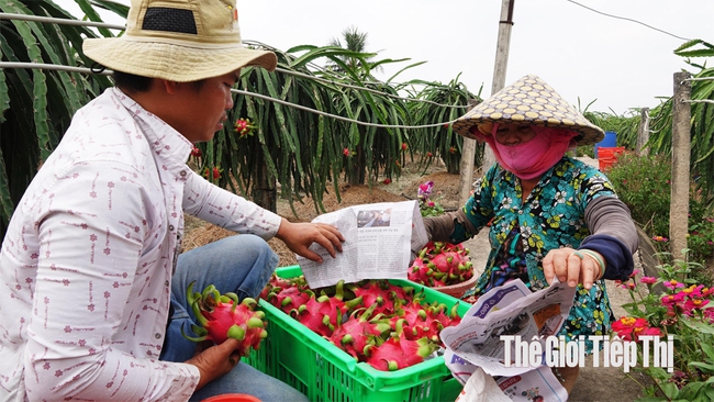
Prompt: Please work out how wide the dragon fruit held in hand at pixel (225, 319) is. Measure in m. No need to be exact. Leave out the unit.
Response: 0.1

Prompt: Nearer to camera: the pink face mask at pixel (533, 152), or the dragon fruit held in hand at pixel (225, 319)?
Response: dragon fruit held in hand

